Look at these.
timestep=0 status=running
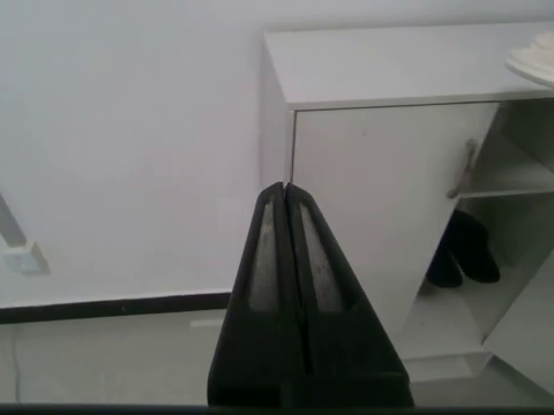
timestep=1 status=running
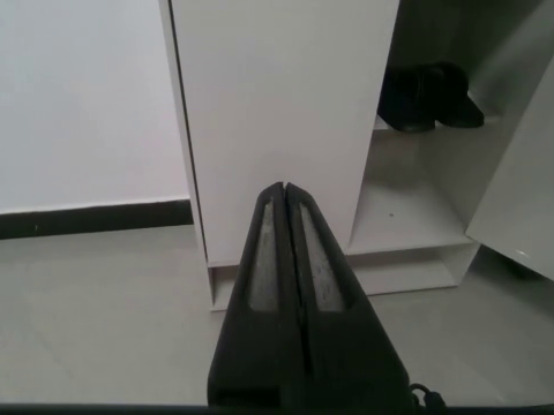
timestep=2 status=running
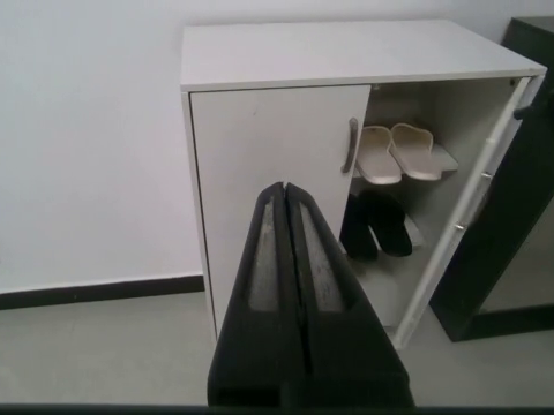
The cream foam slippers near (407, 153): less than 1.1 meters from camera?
yes
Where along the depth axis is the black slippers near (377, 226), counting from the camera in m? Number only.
0.819
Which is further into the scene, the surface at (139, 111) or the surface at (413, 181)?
surface at (413, 181)
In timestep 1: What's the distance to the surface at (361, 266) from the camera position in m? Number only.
0.731
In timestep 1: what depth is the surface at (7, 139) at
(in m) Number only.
0.648
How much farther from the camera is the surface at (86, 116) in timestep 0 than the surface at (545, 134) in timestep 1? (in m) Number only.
0.117
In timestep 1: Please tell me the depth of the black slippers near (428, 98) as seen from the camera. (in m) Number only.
0.586
